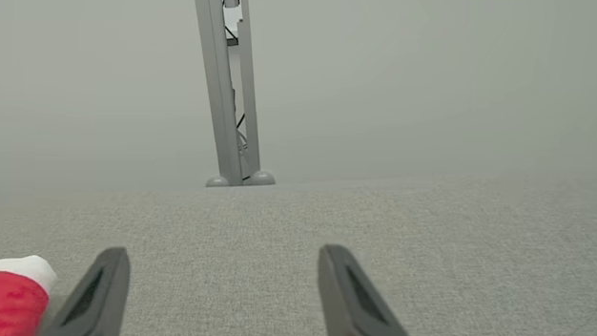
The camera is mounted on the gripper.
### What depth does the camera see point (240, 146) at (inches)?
29.5in

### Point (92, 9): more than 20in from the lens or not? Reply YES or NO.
YES

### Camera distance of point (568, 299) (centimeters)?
29.3cm

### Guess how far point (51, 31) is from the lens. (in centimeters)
65.0cm

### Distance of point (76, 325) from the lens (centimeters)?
7.4cm

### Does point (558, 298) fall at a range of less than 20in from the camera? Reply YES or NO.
YES

